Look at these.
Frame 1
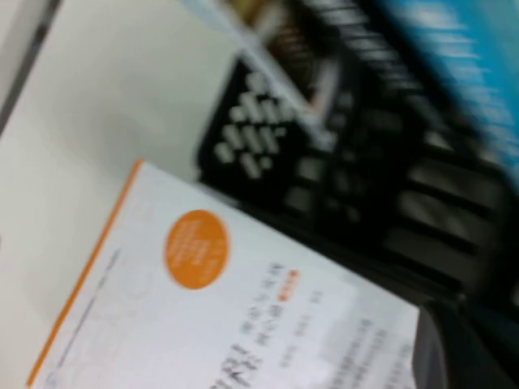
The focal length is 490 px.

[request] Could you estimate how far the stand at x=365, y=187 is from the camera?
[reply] 30.0 cm.
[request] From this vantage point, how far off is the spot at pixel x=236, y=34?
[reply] 19.0 cm.
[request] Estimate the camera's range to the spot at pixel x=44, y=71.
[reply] 53.0 cm.
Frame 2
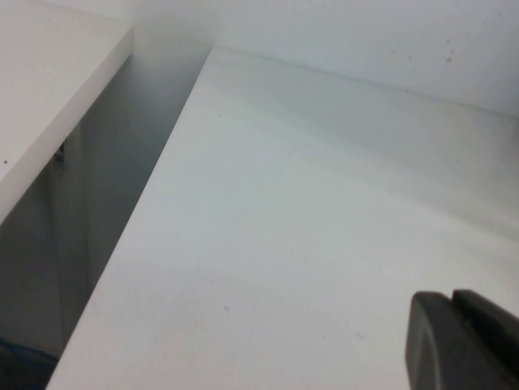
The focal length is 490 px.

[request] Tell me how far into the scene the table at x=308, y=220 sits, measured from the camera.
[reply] 38.9 cm.
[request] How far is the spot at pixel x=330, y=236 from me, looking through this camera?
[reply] 38.0 cm.
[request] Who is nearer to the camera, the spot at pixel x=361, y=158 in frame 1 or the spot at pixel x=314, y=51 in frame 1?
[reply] The spot at pixel x=314, y=51 in frame 1.
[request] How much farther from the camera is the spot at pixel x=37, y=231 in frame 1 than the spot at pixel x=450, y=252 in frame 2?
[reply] 9.1 cm.
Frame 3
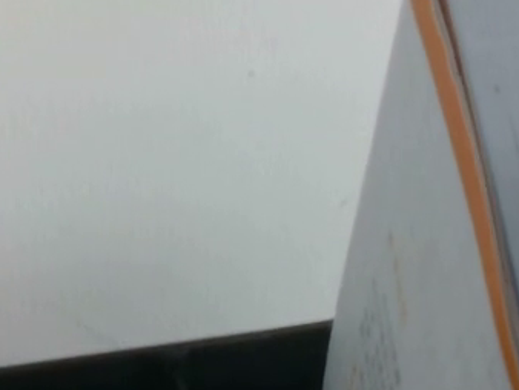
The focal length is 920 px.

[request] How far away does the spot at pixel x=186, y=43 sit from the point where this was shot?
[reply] 32.5 cm.
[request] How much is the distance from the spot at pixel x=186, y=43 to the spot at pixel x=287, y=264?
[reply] 9.2 cm.
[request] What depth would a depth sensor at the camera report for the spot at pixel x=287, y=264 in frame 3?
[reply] 35.6 cm.
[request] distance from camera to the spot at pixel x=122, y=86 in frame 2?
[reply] 64.3 cm.
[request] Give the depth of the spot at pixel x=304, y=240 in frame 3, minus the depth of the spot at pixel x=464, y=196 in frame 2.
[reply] -10.5 cm.
